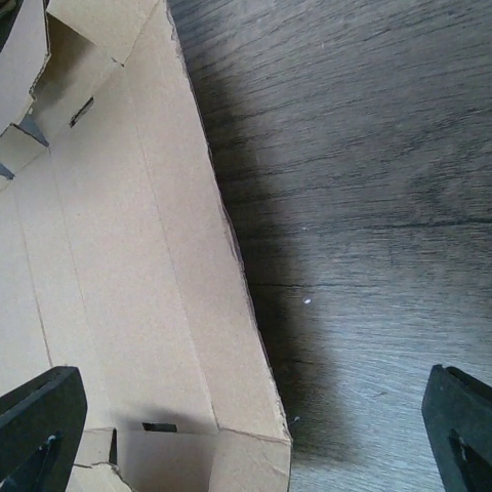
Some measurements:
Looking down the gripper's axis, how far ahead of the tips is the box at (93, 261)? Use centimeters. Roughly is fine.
Around 13 centimeters forward.
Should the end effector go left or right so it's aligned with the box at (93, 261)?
I'm going with left.
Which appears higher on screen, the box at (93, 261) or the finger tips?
In the image, the box at (93, 261) appears higher than the finger tips.
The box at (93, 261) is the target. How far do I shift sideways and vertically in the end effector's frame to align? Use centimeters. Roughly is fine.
Shift 9 centimeters left and 3 centimeters down.
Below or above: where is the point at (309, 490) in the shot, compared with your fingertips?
The point at (309, 490) appears below the fingertips in the shot.
